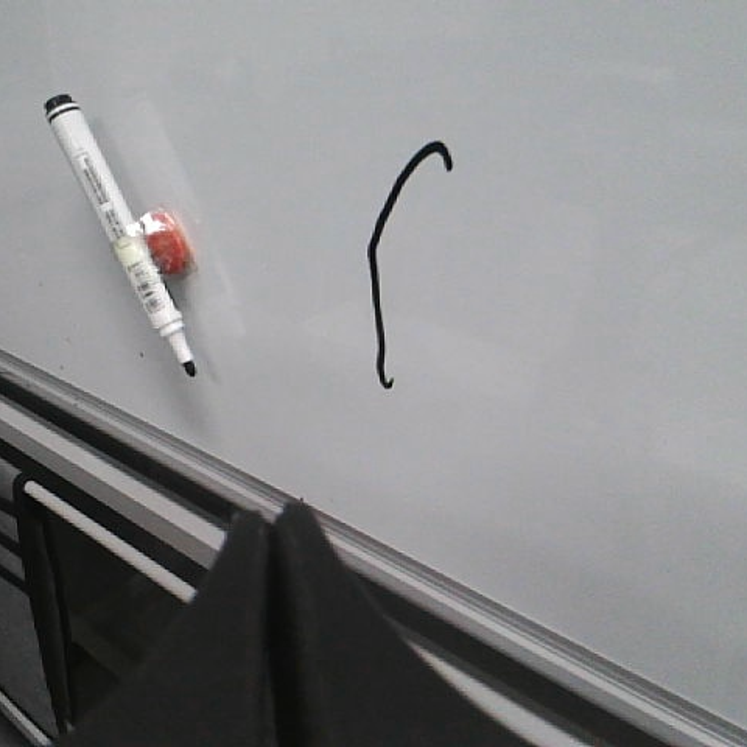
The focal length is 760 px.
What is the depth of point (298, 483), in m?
0.353
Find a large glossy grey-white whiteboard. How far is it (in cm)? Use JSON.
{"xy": [562, 452], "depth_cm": 25.9}
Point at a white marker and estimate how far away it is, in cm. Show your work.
Location: (69, 123)
Edge pixels: (54, 96), (194, 375)
Size in the image = sqrt((194 - 54)**2 + (375 - 96)**2) = 312 px
Physical size ~ 13.8 cm
Distance = focal length * physical size / size in the image = 760 * 13.8 / 312 = 33.6 cm
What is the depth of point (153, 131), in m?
0.344
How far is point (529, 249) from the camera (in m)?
0.244
